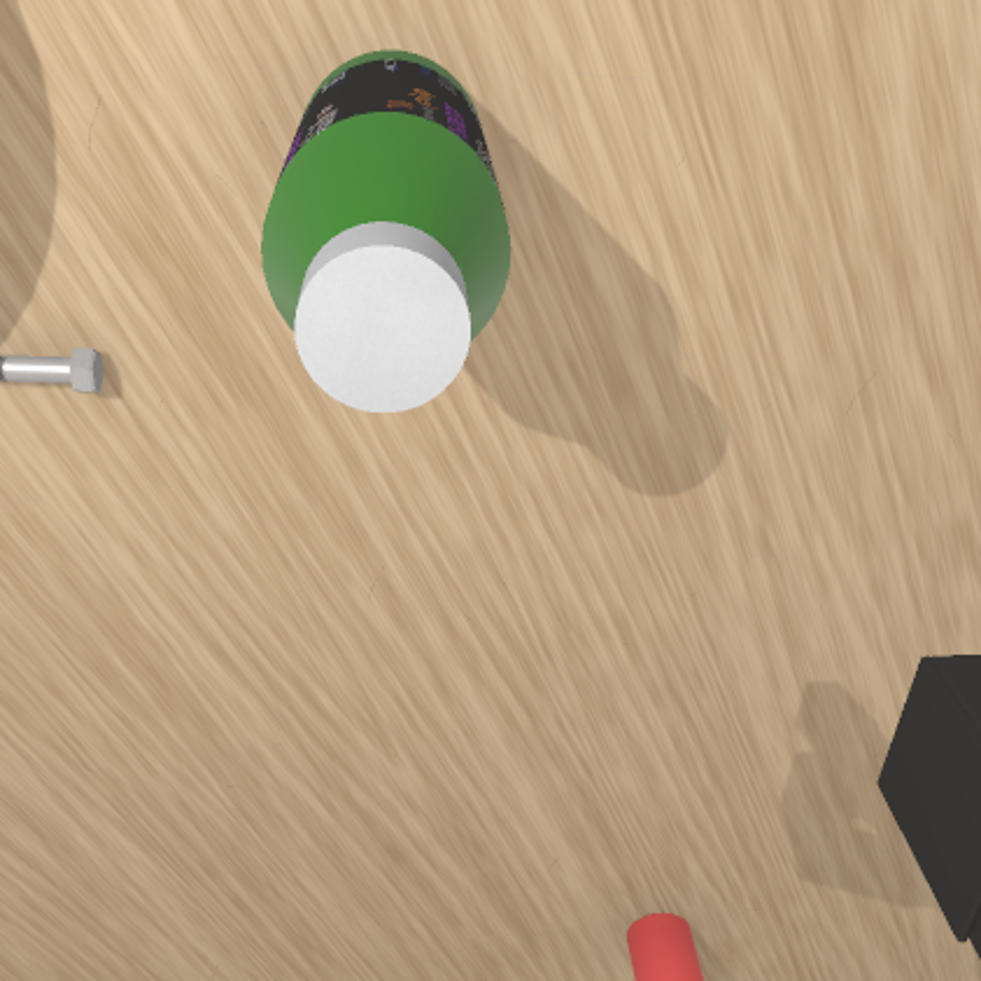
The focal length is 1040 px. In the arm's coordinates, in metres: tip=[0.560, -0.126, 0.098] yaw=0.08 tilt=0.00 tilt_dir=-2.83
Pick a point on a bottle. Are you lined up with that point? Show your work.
Bottle: pixel (387, 231)
Where the gripper would land: (405, 207)
Error right in the image ≈ -0.003 m
Error up in the image ≈ 0.000 m
Image right, in the arm's axes = (cos(yaw), sin(yaw)) = (cos(0.08), sin(0.08)) = (0.997, 0.080)
Image up, in the arm's axes = (-sin(yaw), cos(yaw)) = (-0.080, 0.997)
Move = error right × image right + error up × image up = -0.003 × (0.997, 0.080) + 0.000 × (-0.080, 0.997) = (-0.003, 0.000) m
New position = tip + move = (0.560, -0.126) + (-0.003, 0.000) = (0.557, -0.126) m
Distance to move = √((-0.003)² + 0.000²) = 0.003 m
Lined up (within 0.02 m)? 0.003 < 0.02, so yes
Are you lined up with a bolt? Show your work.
Bolt: pixel (10, 369)
Where the gripper would land: (405, 207)
Error right in the image ≈ -0.117 m
Error up in the image ≈ -0.074 m
Image right, in the arm's axes = (cos(yaw), sin(yaw)) = (cos(0.08), sin(0.08)) = (0.997, 0.080)
Image up, in the arm's axes = (-sin(yaw), cos(yaw)) = (-0.080, 0.997)
Move = error right × image right + error up × image up = -0.117 × (0.997, 0.080) + (-0.074) × (-0.080, 0.997) = (-0.111, -0.083) m
New position = tip + move = (0.560, -0.126) + (-0.111, -0.083) = (0.449, -0.209) m
Distance to move = √((-0.111)² + (-0.083)²) = 0.139 m
Lined up (within 0.02 m)? 0.139 ≥ 0.02, so no
